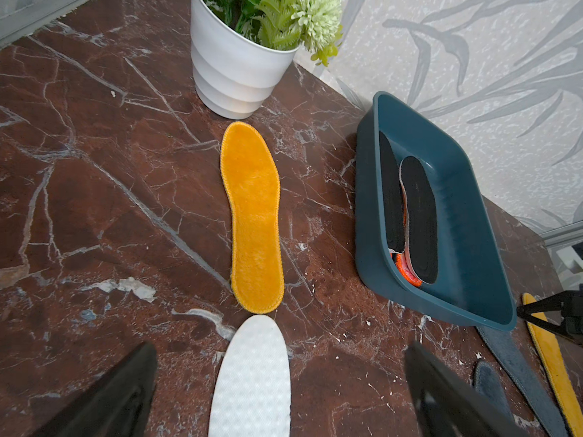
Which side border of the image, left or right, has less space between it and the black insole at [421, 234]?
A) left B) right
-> B) right
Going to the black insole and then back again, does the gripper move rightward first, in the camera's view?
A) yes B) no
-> A) yes
